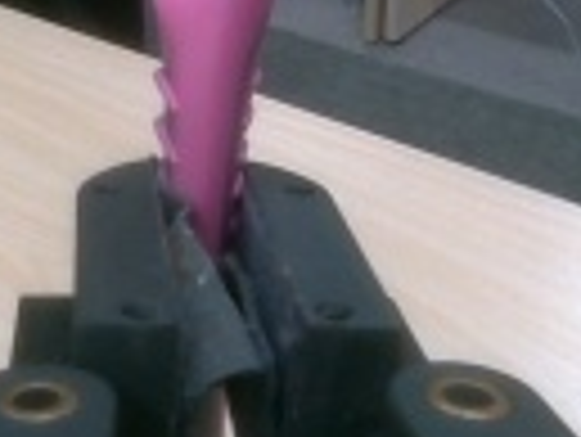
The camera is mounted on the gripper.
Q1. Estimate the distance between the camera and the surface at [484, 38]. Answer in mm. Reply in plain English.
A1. I'd estimate 1879 mm.

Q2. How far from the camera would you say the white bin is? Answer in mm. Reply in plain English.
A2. The camera can't see the white bin from here.

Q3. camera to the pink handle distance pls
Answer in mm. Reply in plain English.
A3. The depth is 87 mm.

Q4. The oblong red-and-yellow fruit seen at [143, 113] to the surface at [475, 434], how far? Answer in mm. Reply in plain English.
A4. I can't see the oblong red-and-yellow fruit here.

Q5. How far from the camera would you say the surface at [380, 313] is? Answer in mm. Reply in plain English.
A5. 78 mm from the camera.

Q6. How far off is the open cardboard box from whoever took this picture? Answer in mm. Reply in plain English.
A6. I can't find the open cardboard box in this picture.

